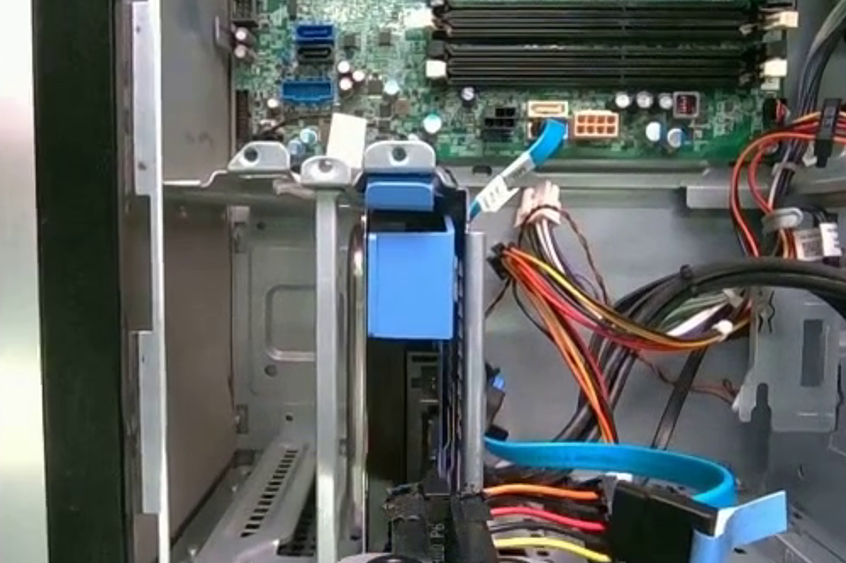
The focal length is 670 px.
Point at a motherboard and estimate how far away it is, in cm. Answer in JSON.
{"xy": [446, 0], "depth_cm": 29.0}
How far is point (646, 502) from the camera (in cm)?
13.7
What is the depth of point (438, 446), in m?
0.176
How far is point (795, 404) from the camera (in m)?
0.265
